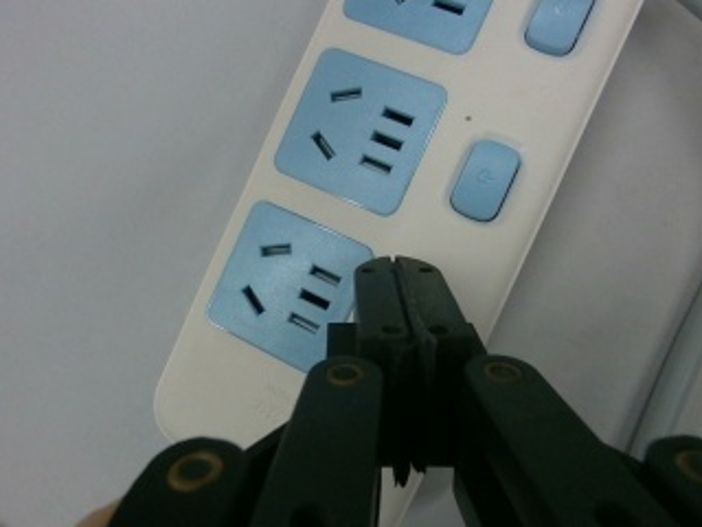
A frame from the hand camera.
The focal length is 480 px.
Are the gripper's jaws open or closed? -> Closed, tips together
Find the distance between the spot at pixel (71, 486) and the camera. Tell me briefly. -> 6.2 inches, roughly.
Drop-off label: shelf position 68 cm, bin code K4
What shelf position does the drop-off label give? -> The label gives a shelf position of 68 cm.
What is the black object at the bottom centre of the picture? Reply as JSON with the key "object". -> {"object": "robot gripper"}
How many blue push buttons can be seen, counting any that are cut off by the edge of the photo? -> There are two blue push buttons in view.
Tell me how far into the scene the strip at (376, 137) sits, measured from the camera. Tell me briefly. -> About 4.6 inches.
